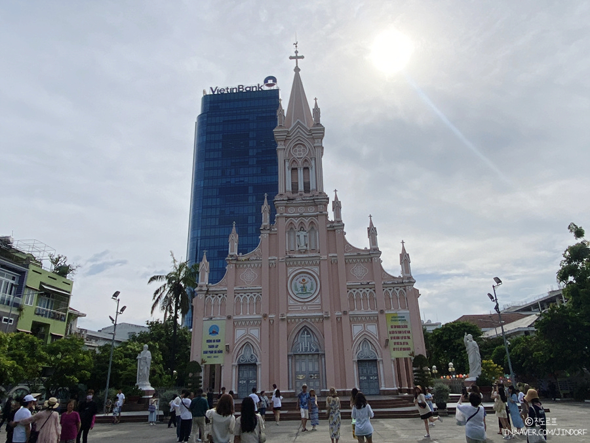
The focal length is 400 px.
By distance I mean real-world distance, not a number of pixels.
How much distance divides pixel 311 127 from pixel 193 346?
66.7 feet

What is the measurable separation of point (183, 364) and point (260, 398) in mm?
22978

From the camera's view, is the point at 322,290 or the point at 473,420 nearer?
the point at 473,420

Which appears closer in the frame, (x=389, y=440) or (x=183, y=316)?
(x=389, y=440)

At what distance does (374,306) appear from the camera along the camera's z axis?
29.3m

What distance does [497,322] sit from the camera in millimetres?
62625

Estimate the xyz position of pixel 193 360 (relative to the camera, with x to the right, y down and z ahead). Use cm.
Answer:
(-691, 948, 2758)

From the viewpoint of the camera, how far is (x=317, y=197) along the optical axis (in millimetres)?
32594

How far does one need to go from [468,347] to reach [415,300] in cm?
475

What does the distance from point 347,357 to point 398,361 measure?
3.62m

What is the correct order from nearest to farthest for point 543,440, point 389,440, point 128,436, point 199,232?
point 543,440 < point 389,440 < point 128,436 < point 199,232

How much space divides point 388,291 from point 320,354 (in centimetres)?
671

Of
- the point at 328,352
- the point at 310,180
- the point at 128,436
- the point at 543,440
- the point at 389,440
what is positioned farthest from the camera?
the point at 310,180

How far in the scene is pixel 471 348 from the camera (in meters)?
25.5

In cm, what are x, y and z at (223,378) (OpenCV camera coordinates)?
(-483, 1065, 2748)

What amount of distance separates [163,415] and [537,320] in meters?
26.9

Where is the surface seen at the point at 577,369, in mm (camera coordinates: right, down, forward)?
(19601, 10244, 28094)

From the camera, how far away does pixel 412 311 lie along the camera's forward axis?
2878 cm

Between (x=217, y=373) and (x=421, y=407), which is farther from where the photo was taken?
(x=217, y=373)

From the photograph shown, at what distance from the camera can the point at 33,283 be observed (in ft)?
107

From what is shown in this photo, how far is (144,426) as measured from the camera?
734 inches

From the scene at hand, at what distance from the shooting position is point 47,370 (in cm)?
3044

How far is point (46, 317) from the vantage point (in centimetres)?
3378
